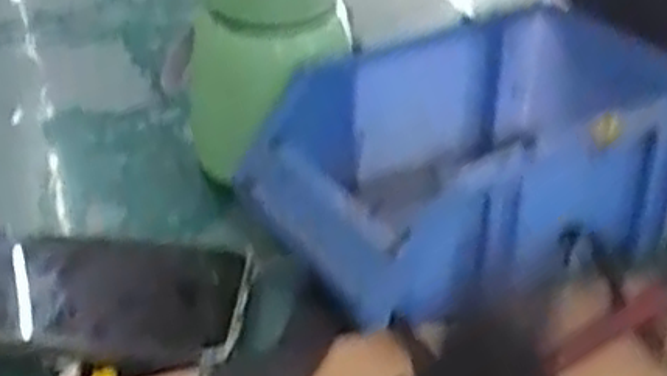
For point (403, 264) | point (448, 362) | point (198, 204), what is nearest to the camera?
point (448, 362)

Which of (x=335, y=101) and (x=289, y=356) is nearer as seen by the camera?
(x=289, y=356)

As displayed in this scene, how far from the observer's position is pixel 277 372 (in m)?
0.391

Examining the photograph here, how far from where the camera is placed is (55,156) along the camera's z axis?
548 mm

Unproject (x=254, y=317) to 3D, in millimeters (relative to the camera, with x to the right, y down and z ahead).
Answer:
(-33, 54, 423)

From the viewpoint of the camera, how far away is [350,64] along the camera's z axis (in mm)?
470

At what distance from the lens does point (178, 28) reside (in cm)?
65.3

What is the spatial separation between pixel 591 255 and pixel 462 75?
122 millimetres

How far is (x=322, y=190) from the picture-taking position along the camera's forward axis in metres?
0.433

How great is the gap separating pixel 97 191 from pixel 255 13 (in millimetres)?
138

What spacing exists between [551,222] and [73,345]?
7.70 inches

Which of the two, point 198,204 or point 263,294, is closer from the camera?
point 263,294

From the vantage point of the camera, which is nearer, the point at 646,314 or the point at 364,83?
the point at 646,314

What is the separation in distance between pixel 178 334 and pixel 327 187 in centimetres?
9.1

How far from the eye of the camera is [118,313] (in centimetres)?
40.4

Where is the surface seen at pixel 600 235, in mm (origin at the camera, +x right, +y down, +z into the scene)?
(114, 20, 446)

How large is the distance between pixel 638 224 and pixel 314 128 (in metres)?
0.148

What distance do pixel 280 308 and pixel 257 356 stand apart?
0.118 ft

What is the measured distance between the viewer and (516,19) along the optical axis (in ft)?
1.707

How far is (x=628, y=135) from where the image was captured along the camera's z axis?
42.1cm

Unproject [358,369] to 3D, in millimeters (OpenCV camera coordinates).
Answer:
(9, 67, 379)

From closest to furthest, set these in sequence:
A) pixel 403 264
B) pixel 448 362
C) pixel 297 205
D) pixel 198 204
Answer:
pixel 448 362 < pixel 403 264 < pixel 297 205 < pixel 198 204

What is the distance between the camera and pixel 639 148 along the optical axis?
42.8cm
